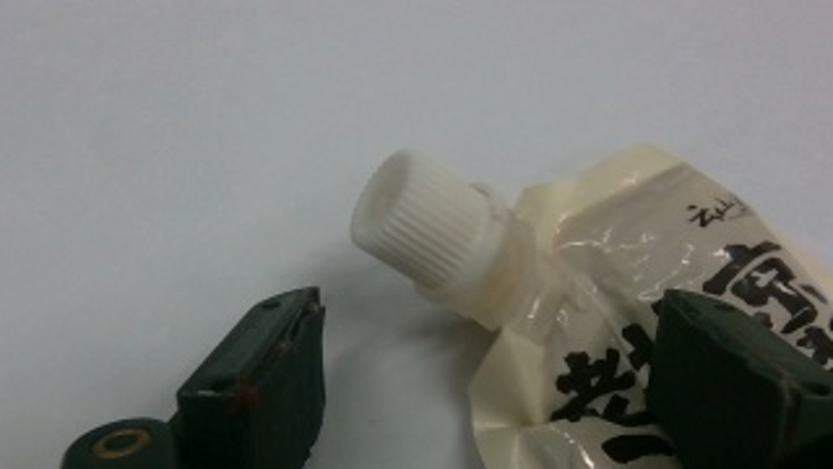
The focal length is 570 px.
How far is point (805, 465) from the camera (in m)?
0.065
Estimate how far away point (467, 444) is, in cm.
9.9
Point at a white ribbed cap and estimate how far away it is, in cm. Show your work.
Location: (428, 220)
Opposite edges: (367, 185), (489, 264)
Span in pixels = √((489 − 367)² + (264 − 185)²) = 145 px
Physical span ≈ 2.3 cm
Depth = focal length × physical span / span in pixels = 570 × 2.3 / 145 = 9.0 cm
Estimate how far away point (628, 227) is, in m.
0.098
